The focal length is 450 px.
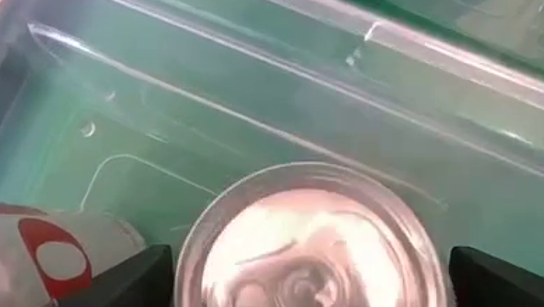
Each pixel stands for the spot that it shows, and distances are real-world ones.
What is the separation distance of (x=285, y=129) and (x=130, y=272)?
13.9 centimetres

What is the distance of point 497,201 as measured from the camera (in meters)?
0.203

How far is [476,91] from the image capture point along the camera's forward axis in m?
0.210

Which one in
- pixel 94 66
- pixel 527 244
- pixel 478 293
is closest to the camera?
pixel 478 293

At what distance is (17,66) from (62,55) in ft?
0.081

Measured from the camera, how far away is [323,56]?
22.0 centimetres

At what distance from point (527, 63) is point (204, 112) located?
0.152 m

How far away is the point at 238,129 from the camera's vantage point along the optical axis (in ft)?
0.719

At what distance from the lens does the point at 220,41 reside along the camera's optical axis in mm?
226

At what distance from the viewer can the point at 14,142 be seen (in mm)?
231

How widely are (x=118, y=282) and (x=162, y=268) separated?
1.4cm

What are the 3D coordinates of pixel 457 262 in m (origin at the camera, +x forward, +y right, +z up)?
(0.104, 0.043, -0.025)

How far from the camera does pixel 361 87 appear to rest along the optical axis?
0.216 metres

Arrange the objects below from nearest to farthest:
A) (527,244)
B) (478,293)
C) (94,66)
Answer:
(478,293) → (527,244) → (94,66)

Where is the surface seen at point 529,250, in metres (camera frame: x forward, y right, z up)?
(0.198, 0.115, -0.043)

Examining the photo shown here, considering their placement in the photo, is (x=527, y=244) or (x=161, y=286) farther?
(x=527, y=244)

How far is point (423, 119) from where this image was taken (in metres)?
0.211

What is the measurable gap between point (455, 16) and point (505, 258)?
11.4cm

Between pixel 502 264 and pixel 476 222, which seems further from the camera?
pixel 476 222

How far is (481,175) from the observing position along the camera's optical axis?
205mm

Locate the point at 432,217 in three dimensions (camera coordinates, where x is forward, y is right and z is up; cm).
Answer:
(20.5, 7.3, -2.9)

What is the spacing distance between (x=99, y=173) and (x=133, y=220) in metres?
0.030

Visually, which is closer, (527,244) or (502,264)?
(502,264)
